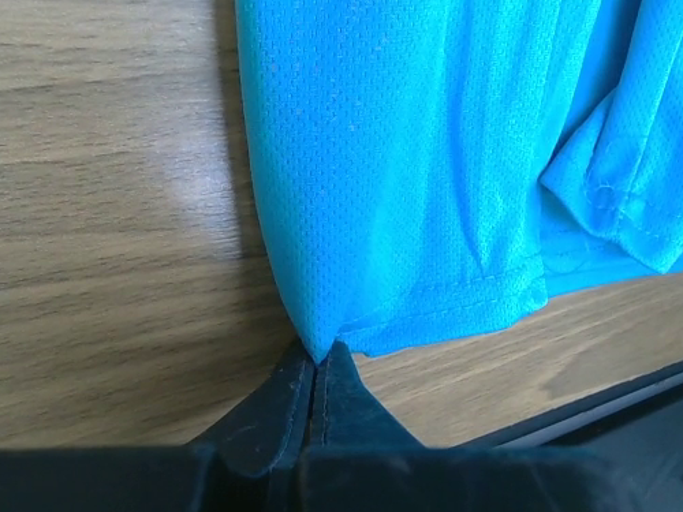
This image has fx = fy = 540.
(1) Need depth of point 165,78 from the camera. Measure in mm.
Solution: Point 165,78 sits about 108 mm away.
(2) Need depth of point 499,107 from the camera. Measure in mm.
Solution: Point 499,107 sits about 145 mm away.
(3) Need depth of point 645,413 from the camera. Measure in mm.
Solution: Point 645,413 sits about 271 mm away.
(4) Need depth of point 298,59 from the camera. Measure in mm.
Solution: Point 298,59 sits about 112 mm away.
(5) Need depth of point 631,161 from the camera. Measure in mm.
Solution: Point 631,161 sits about 164 mm away.
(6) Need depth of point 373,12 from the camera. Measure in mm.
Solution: Point 373,12 sits about 117 mm away.
